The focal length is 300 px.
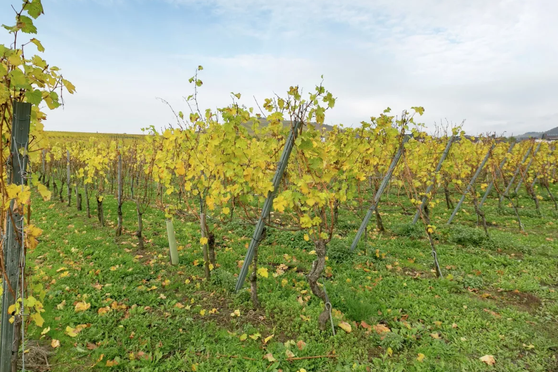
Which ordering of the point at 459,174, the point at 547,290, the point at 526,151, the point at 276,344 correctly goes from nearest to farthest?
1. the point at 276,344
2. the point at 547,290
3. the point at 459,174
4. the point at 526,151

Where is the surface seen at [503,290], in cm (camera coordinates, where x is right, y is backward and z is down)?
(330, -494, 153)

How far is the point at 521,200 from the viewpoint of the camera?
41.3 ft

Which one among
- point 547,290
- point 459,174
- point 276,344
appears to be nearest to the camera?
point 276,344

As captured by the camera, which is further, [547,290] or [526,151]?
[526,151]

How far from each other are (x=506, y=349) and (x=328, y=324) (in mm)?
1857

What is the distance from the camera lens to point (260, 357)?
3155 mm

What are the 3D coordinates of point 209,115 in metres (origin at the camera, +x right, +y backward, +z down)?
(-1.19, -4.97, -1.18)

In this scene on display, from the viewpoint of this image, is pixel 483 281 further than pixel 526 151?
No

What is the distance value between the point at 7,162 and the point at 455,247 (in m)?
7.29

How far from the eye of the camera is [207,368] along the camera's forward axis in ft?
9.70

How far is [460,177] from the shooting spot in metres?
8.61

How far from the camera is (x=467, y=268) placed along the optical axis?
5.66 meters

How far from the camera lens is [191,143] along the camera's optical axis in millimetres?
4838

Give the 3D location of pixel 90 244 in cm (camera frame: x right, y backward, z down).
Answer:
(-385, -596, 119)

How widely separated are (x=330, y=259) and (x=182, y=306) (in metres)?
2.79

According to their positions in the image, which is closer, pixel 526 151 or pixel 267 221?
pixel 267 221

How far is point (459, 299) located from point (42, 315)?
5.47 metres

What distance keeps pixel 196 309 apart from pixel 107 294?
1.30 m

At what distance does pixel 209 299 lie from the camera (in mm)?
4182

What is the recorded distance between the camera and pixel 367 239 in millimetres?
7046

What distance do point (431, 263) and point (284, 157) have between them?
3.79m

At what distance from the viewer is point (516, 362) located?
3387mm
